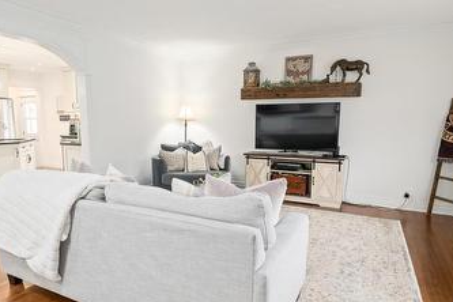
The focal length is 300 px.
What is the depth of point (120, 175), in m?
2.14
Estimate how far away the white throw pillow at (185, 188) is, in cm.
180.3
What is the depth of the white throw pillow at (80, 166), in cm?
258.2
